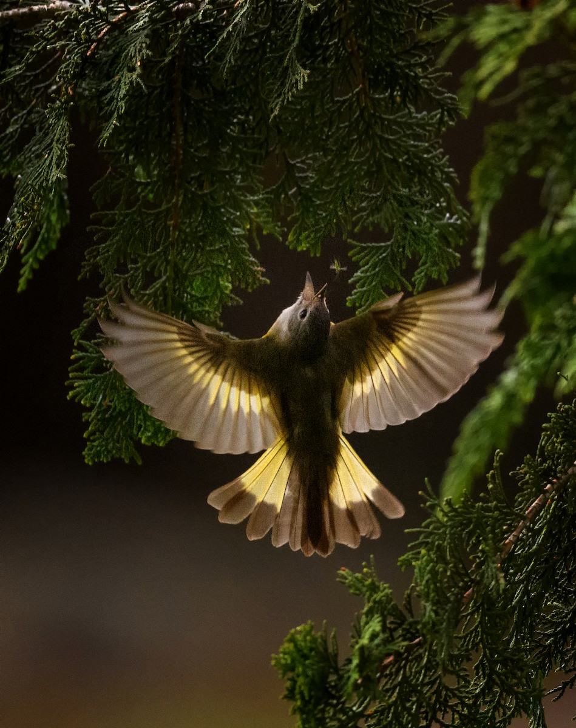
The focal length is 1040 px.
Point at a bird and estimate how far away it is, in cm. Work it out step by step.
Location: (303, 398)
Edges: (158, 418), (499, 343)
Span in pixels = sqrt((499 - 158)^2 + (418 - 343)^2) = 349 px
Actual span: about 15.5 cm
Depth = focal length * actual span / span in pixels = 1040 * 15.5 / 349 = 46.2 cm
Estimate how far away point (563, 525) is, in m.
0.44
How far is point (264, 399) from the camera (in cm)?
46.9
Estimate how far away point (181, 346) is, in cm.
45.4
